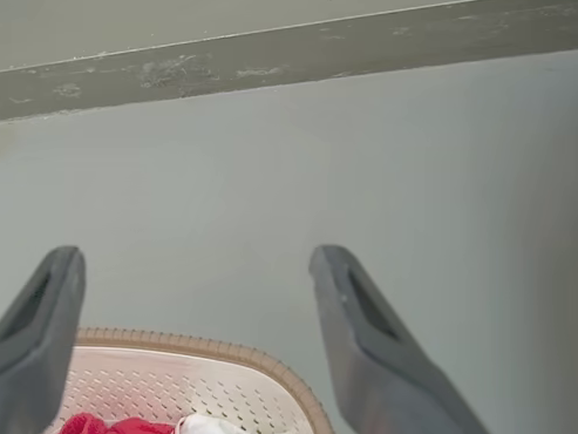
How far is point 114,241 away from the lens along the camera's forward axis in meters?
0.546

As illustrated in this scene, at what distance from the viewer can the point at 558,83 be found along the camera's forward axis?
1.844 feet

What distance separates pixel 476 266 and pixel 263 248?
170 mm

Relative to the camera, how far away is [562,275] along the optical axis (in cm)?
46.7

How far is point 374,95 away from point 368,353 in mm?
526

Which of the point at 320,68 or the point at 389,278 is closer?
the point at 389,278

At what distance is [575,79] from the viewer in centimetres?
56.2

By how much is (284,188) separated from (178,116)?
158mm

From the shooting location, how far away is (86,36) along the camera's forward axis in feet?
2.005

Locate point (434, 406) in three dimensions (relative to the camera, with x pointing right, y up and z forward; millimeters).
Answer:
(18, -24, 78)

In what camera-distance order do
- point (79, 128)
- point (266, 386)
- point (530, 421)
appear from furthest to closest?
point (79, 128) > point (530, 421) > point (266, 386)

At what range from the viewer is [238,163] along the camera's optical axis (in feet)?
1.875

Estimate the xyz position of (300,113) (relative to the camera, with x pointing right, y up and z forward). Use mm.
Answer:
(11, 105, 594)

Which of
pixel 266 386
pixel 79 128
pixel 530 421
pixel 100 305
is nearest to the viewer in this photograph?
pixel 266 386

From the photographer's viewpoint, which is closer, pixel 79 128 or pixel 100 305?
pixel 100 305

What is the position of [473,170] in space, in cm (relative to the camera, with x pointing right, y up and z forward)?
(15.4, 4.0, 52.7)

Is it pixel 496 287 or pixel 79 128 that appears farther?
pixel 79 128

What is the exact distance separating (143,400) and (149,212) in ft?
0.670

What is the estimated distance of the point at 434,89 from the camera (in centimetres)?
58.1

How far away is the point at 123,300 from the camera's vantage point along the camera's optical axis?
509 millimetres

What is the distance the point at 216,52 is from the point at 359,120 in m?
0.158

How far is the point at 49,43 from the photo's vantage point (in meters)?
0.616

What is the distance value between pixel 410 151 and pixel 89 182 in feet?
1.058
